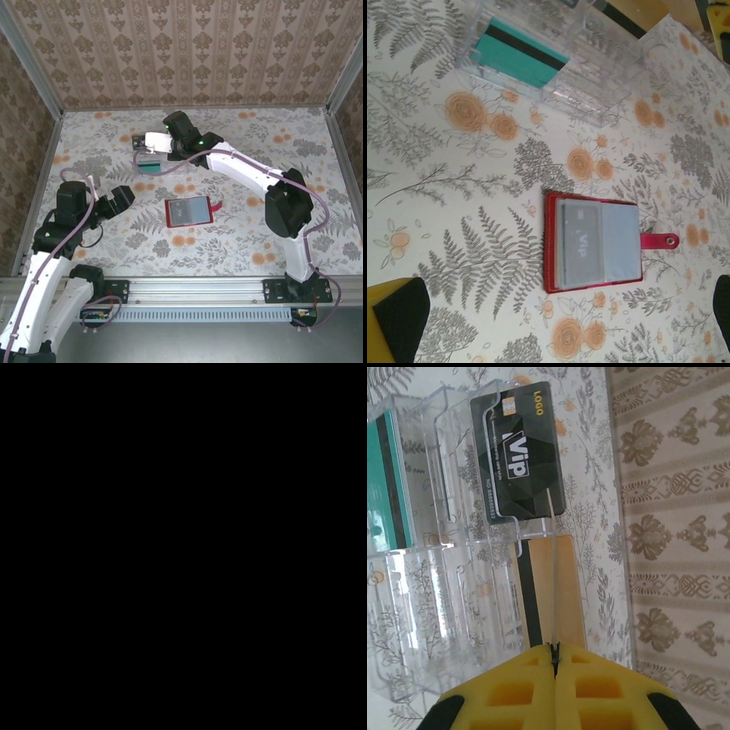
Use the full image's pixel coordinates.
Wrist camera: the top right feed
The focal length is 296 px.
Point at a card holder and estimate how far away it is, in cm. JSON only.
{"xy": [620, 235], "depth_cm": 36.9}
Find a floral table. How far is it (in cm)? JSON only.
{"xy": [434, 189], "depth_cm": 25.2}
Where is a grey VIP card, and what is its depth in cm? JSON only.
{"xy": [577, 242], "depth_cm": 32.5}
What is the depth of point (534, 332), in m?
0.285
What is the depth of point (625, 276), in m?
0.363
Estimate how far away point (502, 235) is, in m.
0.282
